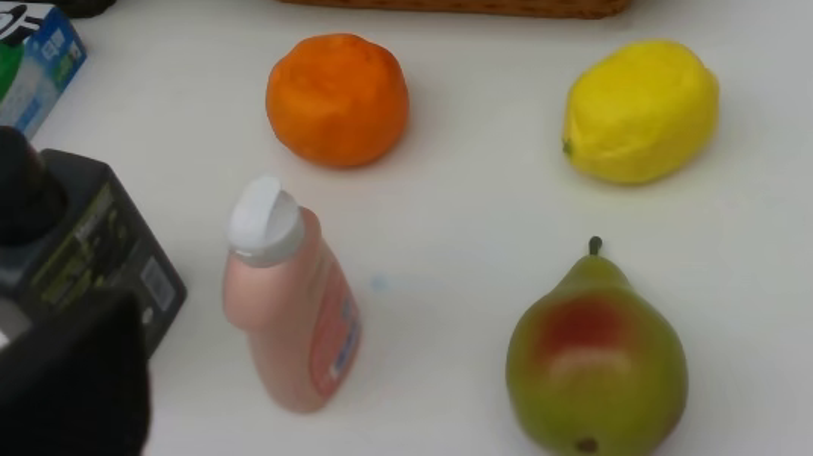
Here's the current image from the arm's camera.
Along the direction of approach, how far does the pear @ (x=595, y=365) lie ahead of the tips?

Something like 6.9 in.

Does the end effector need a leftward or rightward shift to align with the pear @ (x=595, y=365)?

It's right for the pear @ (x=595, y=365).

